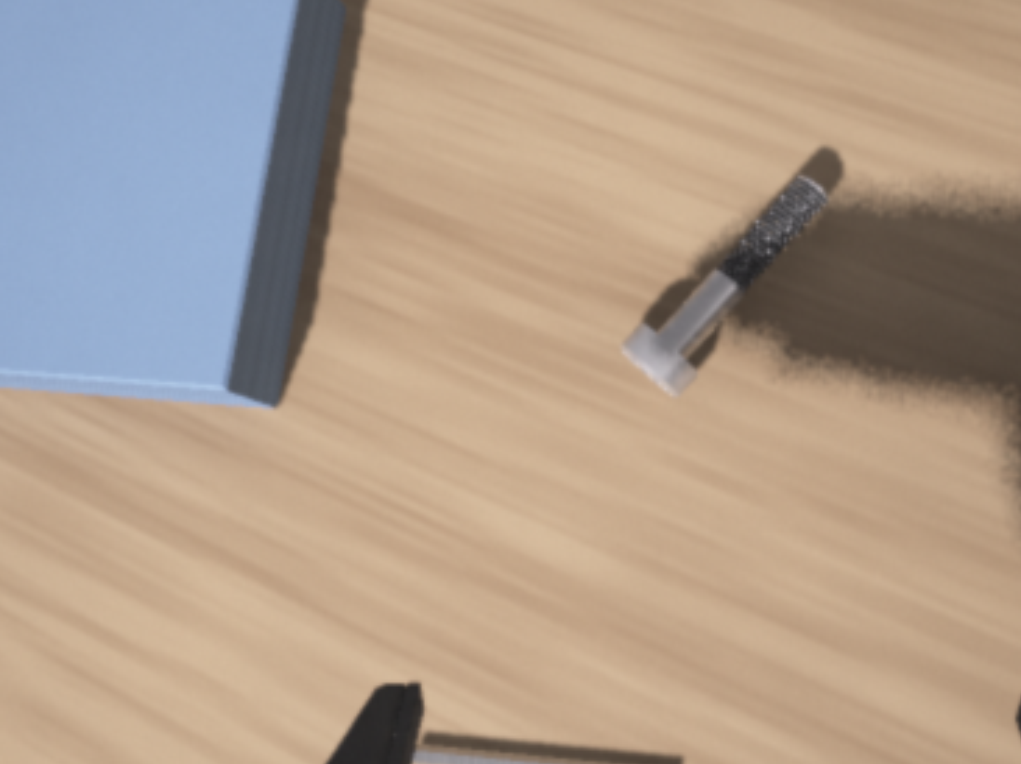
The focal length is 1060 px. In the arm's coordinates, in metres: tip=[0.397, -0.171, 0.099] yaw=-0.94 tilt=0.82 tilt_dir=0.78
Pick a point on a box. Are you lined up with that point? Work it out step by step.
Box: pixel (37, 174)
Going straight down, the gripper lands at: (755, 665)
Error right in the image ≈ -0.148 m
Error up in the image ≈ 0.097 m
Image right, in the arm's axes = (cos(yaw), sin(yaw)) = (cos(-0.94), sin(-0.94)) = (0.590, -0.808)
Image up, in the arm's axes = (-sin(yaw), cos(yaw)) = (0.808, 0.590)
Move = error right × image right + error up × image up = -0.148 × (0.590, -0.808) + 0.097 × (0.808, 0.590) = (-0.009, 0.177) m
Target = tip + move = (0.397, -0.171) + (-0.009, 0.177) = (0.388, 0.006) m
Distance to move = √((-0.009)² + 0.177²) = 0.177 m
Lined up (within 0.02 m)? 0.177 ≥ 0.02, so no
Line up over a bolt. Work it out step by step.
Bolt: pixel (721, 291)
Going straight down, the gripper lands at: (755, 665)
Error right in the image ≈ -0.005 m
Error up in the image ≈ 0.069 m
Image right, in the arm's axes = (cos(yaw), sin(yaw)) = (cos(-0.94), sin(-0.94)) = (0.590, -0.808)
Image up, in the arm's axes = (-sin(yaw), cos(yaw)) = (0.808, 0.590)
Move = error right × image right + error up × image up = -0.005 × (0.590, -0.808) + 0.069 × (0.808, 0.590) = (0.053, 0.045) m
Target = tip + move = (0.397, -0.171) + (0.053, 0.045) = (0.450, -0.126) m
Distance to move = √(0.053² + 0.045²) = 0.070 m
Lined up before moving (within 0.02 m)? 0.070 ≥ 0.02, so no
